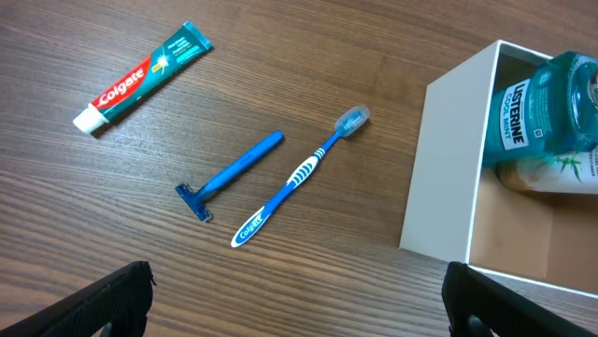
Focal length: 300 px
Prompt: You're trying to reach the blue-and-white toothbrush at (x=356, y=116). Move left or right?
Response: right

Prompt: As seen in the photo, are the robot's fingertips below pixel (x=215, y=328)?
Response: no

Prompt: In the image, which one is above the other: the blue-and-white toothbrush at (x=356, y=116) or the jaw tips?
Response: the blue-and-white toothbrush at (x=356, y=116)

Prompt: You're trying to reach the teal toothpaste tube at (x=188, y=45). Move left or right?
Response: left

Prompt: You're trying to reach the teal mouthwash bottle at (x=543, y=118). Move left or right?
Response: right

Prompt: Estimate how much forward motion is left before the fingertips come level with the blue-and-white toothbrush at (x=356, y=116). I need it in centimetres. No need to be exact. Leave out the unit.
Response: 23

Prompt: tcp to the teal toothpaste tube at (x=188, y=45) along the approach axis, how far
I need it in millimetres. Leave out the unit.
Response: 247

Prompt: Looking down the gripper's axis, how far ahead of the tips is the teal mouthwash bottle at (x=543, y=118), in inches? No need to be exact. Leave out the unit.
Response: 5

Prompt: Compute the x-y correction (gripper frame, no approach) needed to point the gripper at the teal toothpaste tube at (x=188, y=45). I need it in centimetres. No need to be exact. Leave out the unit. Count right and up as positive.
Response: -11, 5

